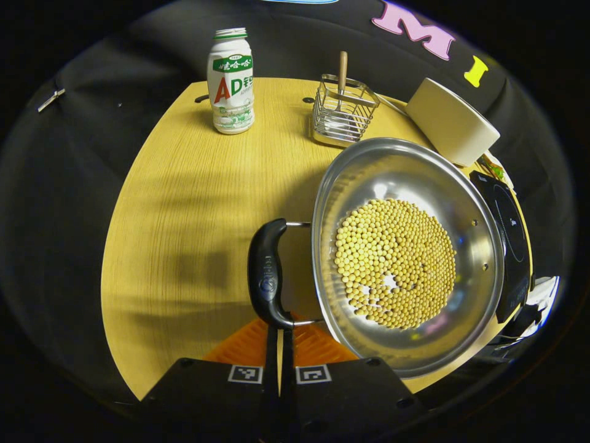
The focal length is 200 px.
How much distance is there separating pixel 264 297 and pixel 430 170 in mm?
257

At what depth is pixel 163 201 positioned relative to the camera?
19.6 centimetres

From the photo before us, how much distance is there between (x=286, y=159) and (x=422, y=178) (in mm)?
190

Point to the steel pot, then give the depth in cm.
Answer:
[409,252], 20.8 cm

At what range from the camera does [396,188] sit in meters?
0.234

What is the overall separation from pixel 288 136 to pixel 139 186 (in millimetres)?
229

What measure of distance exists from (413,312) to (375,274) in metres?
0.077

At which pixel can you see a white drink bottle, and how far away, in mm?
[230,80], 166 mm

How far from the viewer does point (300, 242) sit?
0.679 feet

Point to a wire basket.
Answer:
(343, 111)

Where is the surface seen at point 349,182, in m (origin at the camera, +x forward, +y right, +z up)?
(0.201, 0.057, 0.047)

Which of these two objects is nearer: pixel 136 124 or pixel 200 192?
pixel 200 192

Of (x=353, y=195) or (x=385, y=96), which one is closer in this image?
(x=353, y=195)

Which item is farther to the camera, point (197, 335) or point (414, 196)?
point (414, 196)

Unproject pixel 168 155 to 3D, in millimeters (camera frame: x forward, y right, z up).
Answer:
(225, -177, 107)

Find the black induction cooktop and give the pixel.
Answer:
(511,234)

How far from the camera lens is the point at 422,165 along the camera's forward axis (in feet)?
0.680

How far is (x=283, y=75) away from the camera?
447 mm

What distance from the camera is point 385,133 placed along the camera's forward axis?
0.352 metres

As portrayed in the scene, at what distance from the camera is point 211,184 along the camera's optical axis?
218 mm

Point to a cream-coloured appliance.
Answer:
(452, 129)

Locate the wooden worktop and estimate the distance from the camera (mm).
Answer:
(176,203), 198 mm

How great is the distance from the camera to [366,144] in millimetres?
179
